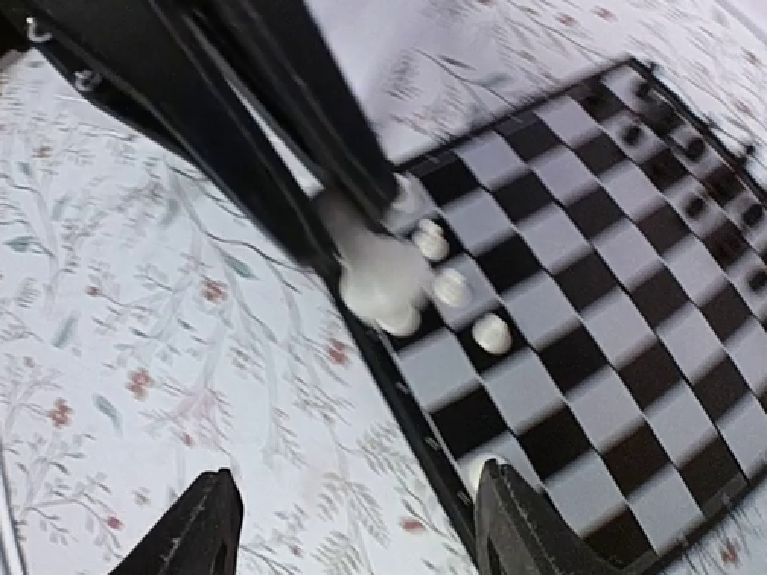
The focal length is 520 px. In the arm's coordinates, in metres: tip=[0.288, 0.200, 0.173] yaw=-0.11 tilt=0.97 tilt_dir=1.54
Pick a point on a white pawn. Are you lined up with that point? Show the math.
White pawn: pixel (492, 333)
Spot straight below the gripper: (392, 496)
Error right in the picture ≈ 0.055 m
Error up in the picture ≈ 0.077 m
Picture right, in the arm's axes = (cos(yaw), sin(yaw)) = (cos(-0.11), sin(-0.11)) = (0.994, -0.110)
Picture up, in the arm's axes = (-sin(yaw), cos(yaw)) = (0.110, 0.994)
Move = error right · picture right + error up · picture up = 0.055 · (0.994, -0.110) + 0.077 · (0.110, 0.994) = (0.063, 0.070) m
New position = tip + move = (0.288, 0.200) + (0.063, 0.070) = (0.351, 0.270) m
Distance to move = √(0.063² + 0.070²) = 0.094 m
Lined up (within 0.02 m)? 0.094 ≥ 0.02, so no
